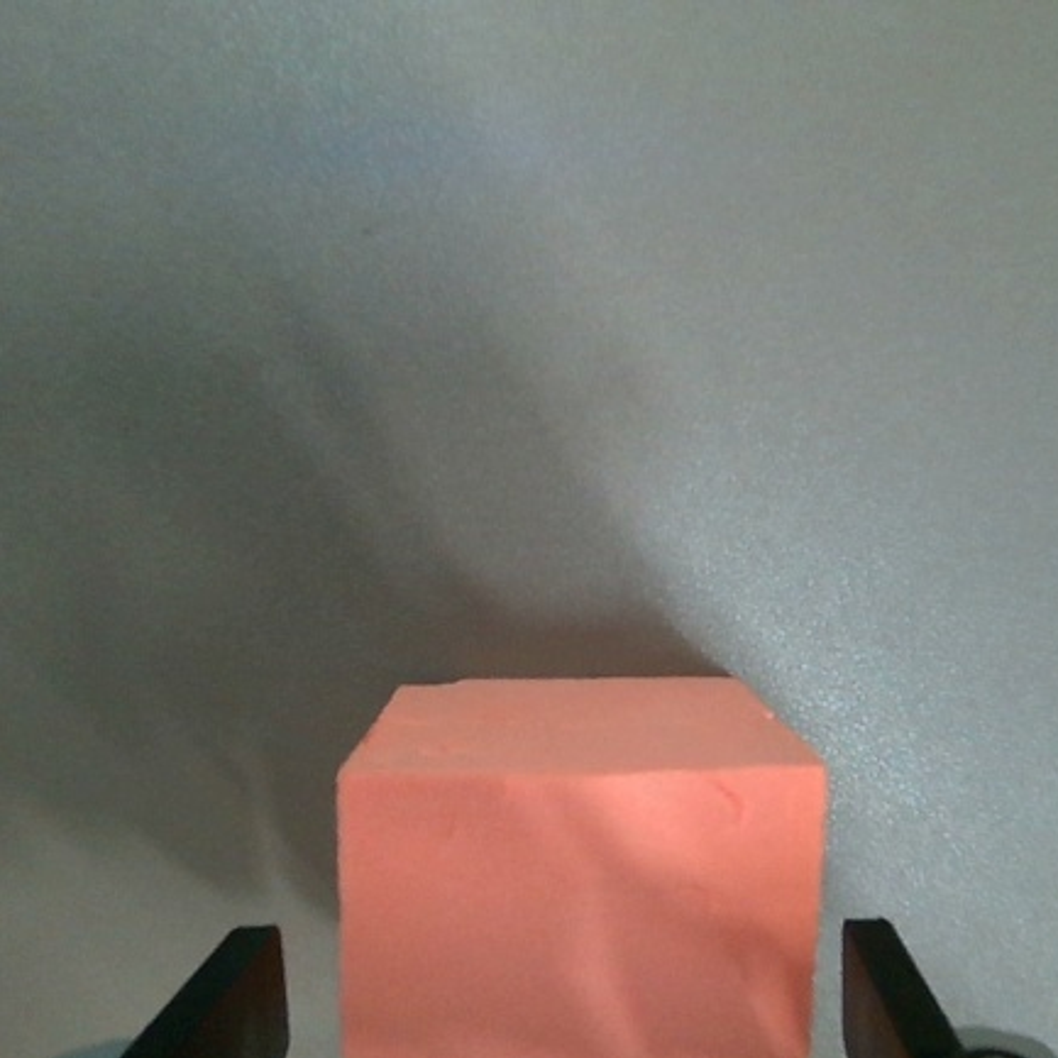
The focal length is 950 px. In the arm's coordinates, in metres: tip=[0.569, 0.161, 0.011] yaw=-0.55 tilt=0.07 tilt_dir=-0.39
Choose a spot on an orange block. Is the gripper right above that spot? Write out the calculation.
Orange block: at (582, 861)
Going straight down, the gripper lands at: (566, 934)
Error right in the image: about 0.002 m
Error up in the image: about 0.032 m
Image right, in the arm's axes = (cos(yaw), sin(yaw)) = (cos(-0.55), sin(-0.55)) = (0.853, -0.523)
Image up, in the arm's axes = (-sin(yaw), cos(yaw)) = (0.523, 0.853)
Move = error right * image right + error up * image up = 0.002 * (0.853, -0.523) + 0.032 * (0.523, 0.853) = (0.018, 0.026) m
New position = tip + move = (0.569, 0.161) + (0.018, 0.026) = (0.587, 0.187) m
Length of the move = sqrt(0.018^2 + 0.026^2) = 0.032 m
Lined up (within 0.02 m)? 0.032 >= 0.02, so no
